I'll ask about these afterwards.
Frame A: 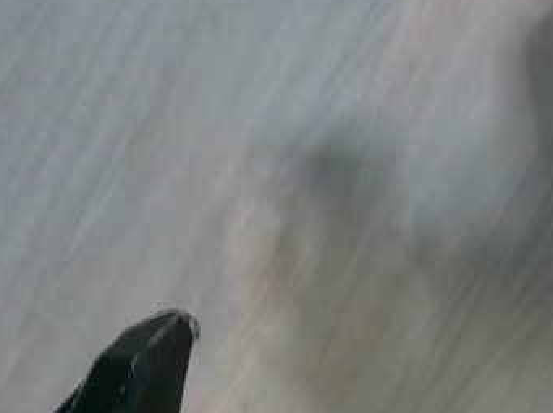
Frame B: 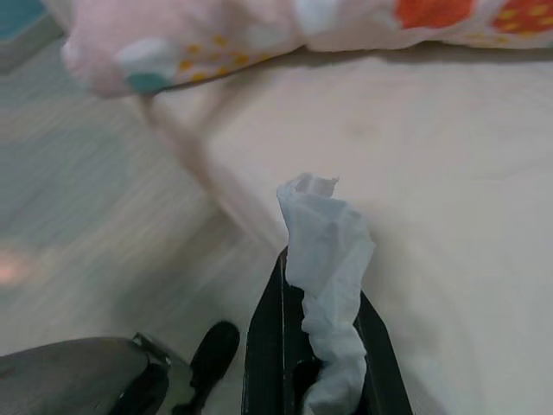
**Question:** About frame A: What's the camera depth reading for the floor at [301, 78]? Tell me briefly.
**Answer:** Looks like 48.1 centimeters.

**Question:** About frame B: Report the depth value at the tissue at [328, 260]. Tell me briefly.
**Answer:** I'd estimate 7.3 centimeters.

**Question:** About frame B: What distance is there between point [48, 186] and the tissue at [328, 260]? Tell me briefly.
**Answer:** Looks like 103.6 centimeters.

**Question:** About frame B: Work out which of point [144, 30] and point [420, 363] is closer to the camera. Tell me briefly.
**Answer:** The closer one is point [420, 363].

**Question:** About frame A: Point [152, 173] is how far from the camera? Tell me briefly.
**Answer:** Approximately 50.2 centimeters.

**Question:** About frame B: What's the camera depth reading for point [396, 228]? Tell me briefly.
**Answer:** 28.9 centimeters or so.

